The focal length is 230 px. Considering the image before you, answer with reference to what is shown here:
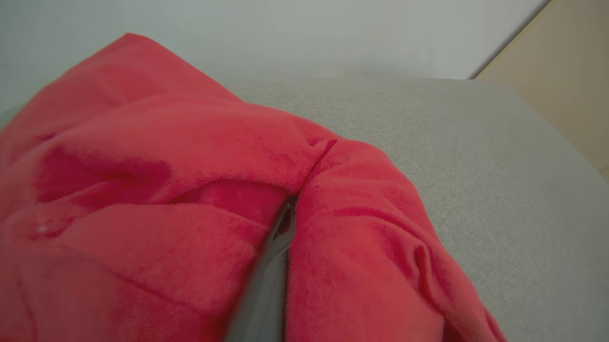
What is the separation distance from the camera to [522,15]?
605 mm

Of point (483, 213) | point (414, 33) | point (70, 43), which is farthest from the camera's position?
point (414, 33)

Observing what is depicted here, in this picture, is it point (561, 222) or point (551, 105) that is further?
point (551, 105)

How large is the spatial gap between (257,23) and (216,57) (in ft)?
0.31

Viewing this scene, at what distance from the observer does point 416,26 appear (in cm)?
52.8

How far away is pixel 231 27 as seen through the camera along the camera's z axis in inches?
15.47

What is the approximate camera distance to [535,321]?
16.3 centimetres

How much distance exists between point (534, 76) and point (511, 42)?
0.894 feet

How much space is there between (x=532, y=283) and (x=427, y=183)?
116 millimetres

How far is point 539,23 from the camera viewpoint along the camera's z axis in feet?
2.09

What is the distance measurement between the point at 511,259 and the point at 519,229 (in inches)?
1.73

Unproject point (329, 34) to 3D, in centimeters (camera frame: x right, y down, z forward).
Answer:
(5.4, -32.1, 47.1)

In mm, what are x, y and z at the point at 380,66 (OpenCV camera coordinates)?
(199, -321, 594)

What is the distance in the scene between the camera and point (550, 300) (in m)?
0.18

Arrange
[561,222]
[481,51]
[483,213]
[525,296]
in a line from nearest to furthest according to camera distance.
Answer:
[525,296] < [483,213] < [561,222] < [481,51]

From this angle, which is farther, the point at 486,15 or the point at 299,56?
the point at 486,15

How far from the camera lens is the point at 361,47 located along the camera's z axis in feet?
1.73

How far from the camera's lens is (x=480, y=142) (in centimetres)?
27.2

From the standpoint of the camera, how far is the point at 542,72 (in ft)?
2.60

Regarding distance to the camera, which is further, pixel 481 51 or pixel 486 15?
pixel 481 51

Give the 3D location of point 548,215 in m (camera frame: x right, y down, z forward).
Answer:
(0.264, 0.028, 0.236)

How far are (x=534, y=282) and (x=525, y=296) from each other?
0.02 metres

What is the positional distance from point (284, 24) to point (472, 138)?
373 millimetres
